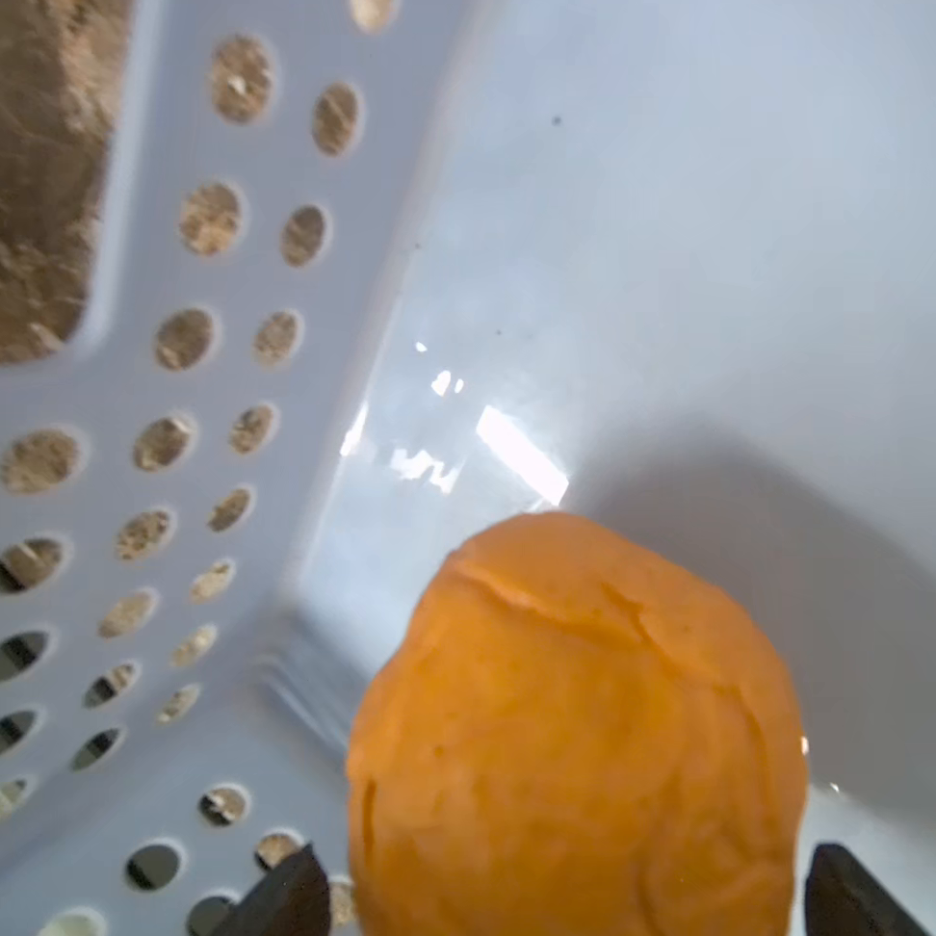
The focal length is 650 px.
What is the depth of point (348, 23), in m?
0.078
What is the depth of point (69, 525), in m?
0.083
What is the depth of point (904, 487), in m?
0.093
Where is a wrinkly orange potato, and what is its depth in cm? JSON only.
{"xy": [576, 750], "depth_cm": 7.4}
